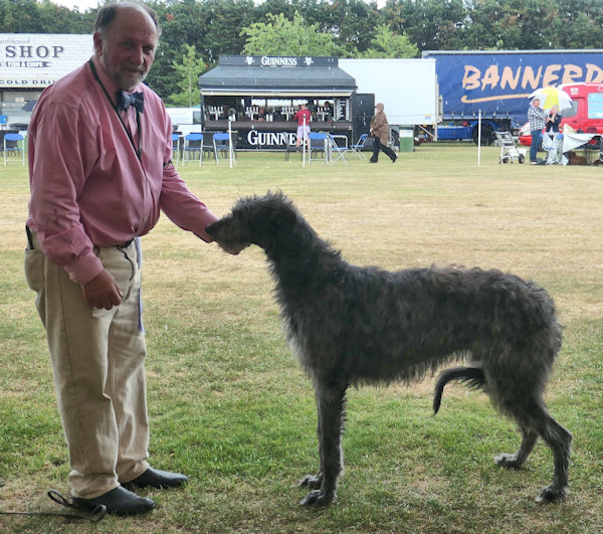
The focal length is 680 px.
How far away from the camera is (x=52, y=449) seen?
4023 millimetres

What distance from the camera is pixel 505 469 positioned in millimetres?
3771

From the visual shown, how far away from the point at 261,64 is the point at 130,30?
34150 mm

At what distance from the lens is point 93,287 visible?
2904mm

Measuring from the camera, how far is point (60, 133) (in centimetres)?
277

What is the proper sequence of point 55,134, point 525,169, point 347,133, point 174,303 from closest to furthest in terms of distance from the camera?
point 55,134 < point 174,303 < point 525,169 < point 347,133

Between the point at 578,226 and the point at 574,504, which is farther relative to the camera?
the point at 578,226

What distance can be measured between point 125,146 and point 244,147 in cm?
3062

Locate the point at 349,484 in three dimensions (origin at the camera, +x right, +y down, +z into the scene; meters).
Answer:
(0.25, 1.16, 3.64)

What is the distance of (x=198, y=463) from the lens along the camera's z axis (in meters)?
3.87

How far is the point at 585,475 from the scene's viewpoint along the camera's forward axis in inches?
145

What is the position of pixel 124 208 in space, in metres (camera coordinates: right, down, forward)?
(-0.79, -0.26, 3.05)

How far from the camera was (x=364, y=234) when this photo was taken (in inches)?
437

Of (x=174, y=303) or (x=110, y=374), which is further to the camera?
(x=174, y=303)

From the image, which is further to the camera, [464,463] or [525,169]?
[525,169]

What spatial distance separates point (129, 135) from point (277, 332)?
356 cm

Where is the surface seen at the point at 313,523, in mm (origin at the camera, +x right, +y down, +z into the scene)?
(55, 1228, 3270)

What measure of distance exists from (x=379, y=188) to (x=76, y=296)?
15.1m

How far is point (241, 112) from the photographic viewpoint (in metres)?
34.4

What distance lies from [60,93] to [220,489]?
2.12 meters

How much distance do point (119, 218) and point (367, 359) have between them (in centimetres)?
138

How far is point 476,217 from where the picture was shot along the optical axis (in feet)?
41.7

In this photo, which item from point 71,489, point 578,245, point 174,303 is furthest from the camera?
point 578,245
